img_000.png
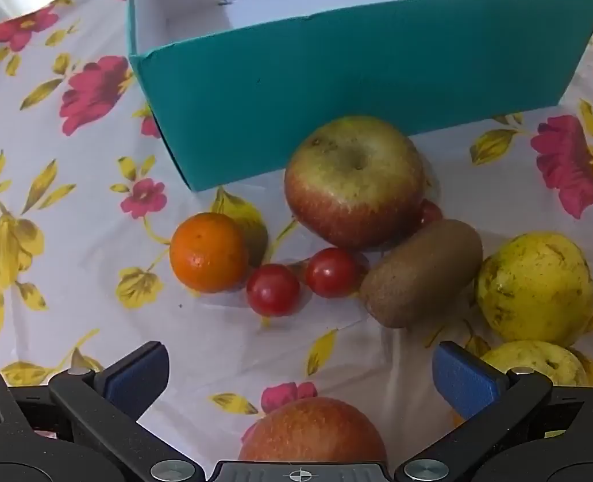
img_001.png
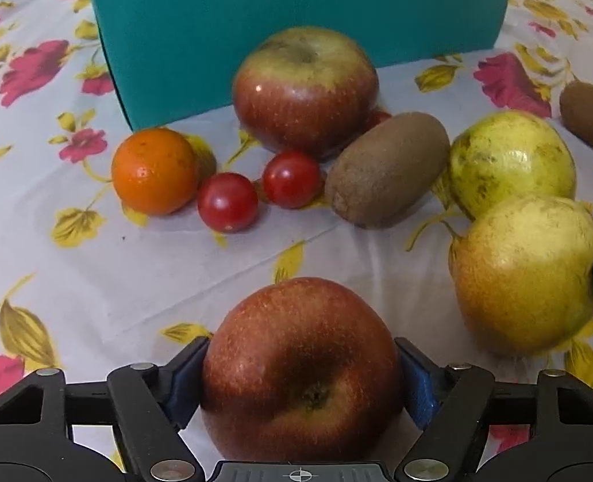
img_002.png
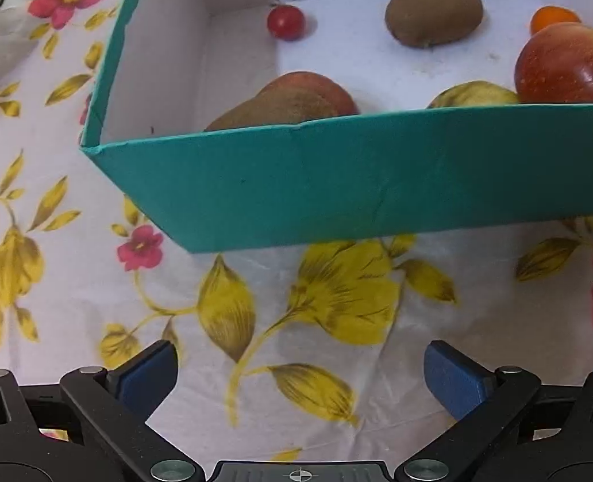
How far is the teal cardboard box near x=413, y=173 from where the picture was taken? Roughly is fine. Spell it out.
one hundred fifty-seven millimetres
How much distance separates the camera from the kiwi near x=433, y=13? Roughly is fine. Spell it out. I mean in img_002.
two hundred thirty-eight millimetres
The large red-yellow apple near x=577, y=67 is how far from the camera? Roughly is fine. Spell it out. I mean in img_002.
one hundred thirty-nine millimetres
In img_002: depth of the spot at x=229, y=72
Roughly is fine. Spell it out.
two hundred eighty millimetres
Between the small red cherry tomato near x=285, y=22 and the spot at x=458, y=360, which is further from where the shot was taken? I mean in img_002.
the small red cherry tomato near x=285, y=22
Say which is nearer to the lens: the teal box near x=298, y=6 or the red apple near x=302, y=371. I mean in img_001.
the red apple
